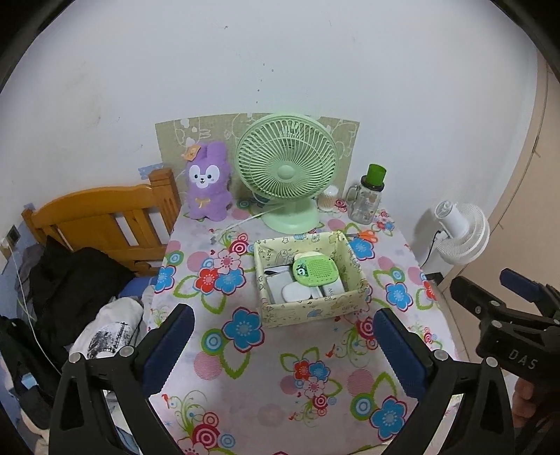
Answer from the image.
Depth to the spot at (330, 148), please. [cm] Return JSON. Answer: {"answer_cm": 39}
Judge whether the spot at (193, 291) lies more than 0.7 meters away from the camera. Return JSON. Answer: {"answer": false}
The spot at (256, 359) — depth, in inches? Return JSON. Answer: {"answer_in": 14}
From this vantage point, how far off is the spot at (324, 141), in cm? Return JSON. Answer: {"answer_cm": 37}
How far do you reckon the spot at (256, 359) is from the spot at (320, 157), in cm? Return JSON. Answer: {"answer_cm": 40}
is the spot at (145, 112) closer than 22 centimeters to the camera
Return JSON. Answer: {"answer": false}
